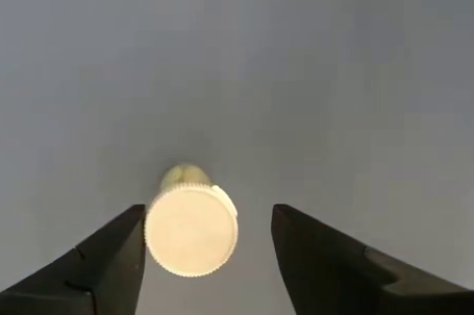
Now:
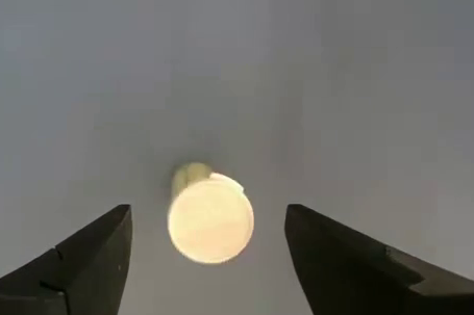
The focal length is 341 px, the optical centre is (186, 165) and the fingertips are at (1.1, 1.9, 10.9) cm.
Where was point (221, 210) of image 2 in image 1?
[202, 217]
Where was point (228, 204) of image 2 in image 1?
[210, 211]
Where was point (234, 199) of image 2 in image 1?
[217, 206]
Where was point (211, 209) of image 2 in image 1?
[192, 217]
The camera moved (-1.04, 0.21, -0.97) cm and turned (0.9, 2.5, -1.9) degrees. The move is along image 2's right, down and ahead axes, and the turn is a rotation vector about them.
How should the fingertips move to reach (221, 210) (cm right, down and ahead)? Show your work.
Match in image 1: (202, 217)
Lens distortion: small
Corrected for the turn = (202, 217) rotated by (-0.9, -2.5, 1.9) degrees = (185, 223)
Disparity in x = 185 - 221 = -36 px
Pixels from centre = 185 - 186 = -1 px
Depth = (focal length * move right - pixels from centre * move ahead) / disparity = (341 * (-1.04) - (-1) * (-0.97)) / (-36) = (-354.64 - 0.97) / (-36) = -355.61 / (-36) = 9.9 cm
Right of the camera = (x - centre x) * depth / focal length = (221 - 186) * 9.9 / 341 = 1.0 cm
Down from the camera = (y - centre y) * depth / focal length = (210 - 165) * 9.9 / 341 = 1.3 cm
From the fingertips = (right, down, depth) - fingertips = (1.0, 1.3, 9.9) - (1.1, 1.9, 10.9) = (-0.1, -0.6, -1.0) cm
Between the fingers? yes
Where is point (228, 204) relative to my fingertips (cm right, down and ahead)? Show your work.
Match in image 1: (210, 211)
Lens distortion: small
Corrected for the turn = (210, 211) rotated by (-0.9, -2.5, 1.9) degrees = (193, 217)
Disparity in x = 193 - 228 = -35 px
Pixels from centre = 193 - 186 = 7 px
Depth = (focal length * move right - pixels from centre * move ahead) / disparity = (341 * (-1.04) - 7 * (-0.97)) / (-35) = (-354.64 - (-6.79)) / (-35) = -347.85 / (-35) = 9.9 cm
Right of the camera = (x - centre x) * depth / focal length = (228 - 186) * 9.9 / 341 = 1.2 cm
Down from the camera = (y - centre y) * depth / focal length = (204 - 165) * 9.9 / 341 = 1.1 cm
From the fingertips = (right, down, depth) - fingertips = (1.2, 1.1, 9.9) - (1.1, 1.9, 10.9) = (0.1, -0.8, -1.0) cm
Between the fingers? maybe
